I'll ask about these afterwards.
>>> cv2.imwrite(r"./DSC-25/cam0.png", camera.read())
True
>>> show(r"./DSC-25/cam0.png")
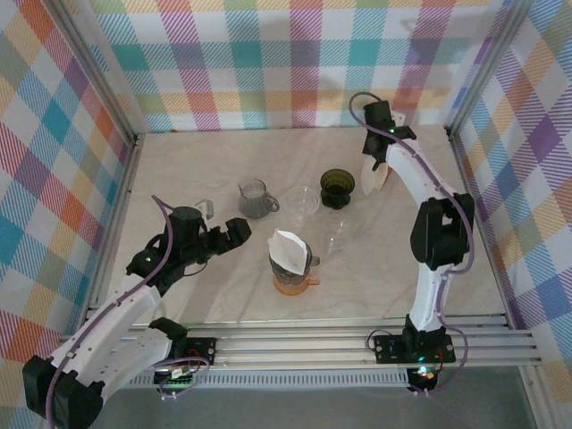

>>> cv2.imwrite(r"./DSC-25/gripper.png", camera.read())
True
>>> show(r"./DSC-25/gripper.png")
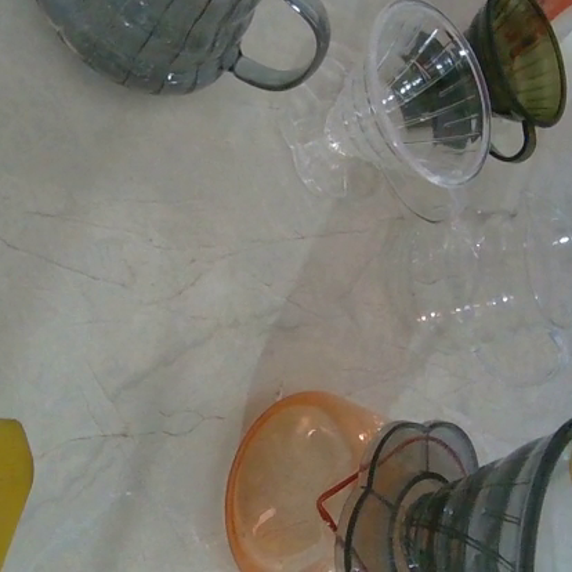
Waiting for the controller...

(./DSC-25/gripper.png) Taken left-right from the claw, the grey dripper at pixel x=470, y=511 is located 5.8 centimetres to the right.
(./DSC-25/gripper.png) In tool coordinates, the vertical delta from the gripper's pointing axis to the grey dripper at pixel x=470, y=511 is 8.9 centimetres down.
